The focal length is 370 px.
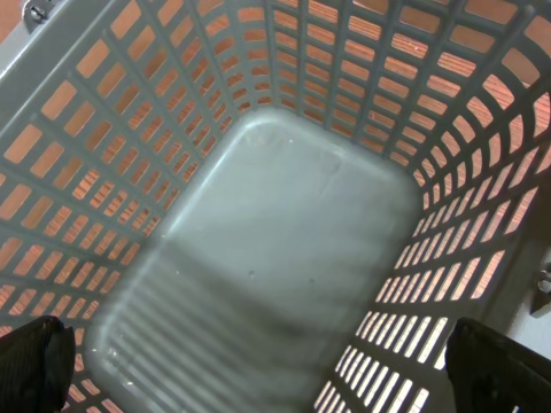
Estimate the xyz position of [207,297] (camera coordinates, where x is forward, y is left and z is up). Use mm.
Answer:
(335, 62, -83)

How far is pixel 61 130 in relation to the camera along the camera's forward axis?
0.675ft

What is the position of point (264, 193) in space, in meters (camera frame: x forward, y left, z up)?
(0.360, 0.011, 0.013)

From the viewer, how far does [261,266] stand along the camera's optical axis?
34.0 cm

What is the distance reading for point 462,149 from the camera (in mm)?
275

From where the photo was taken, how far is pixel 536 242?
0.15 m

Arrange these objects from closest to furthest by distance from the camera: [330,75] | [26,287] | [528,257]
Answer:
1. [528,257]
2. [26,287]
3. [330,75]

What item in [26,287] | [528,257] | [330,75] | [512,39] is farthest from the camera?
[330,75]

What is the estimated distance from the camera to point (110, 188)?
282 millimetres

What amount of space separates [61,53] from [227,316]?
0.24 metres

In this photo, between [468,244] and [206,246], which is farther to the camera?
[206,246]

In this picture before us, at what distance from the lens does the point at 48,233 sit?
0.24 metres

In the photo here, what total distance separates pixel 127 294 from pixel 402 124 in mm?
283

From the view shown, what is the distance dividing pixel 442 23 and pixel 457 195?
0.404ft

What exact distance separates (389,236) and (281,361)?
0.14m

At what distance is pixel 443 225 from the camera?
27.1 centimetres

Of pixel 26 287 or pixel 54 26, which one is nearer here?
pixel 54 26

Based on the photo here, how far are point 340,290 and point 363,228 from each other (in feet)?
0.20

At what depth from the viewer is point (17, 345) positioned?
0.07 meters

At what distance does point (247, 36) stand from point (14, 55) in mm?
183

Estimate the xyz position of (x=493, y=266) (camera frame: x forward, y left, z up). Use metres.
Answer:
(0.175, -0.098, -0.027)

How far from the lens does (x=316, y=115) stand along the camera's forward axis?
0.36 meters
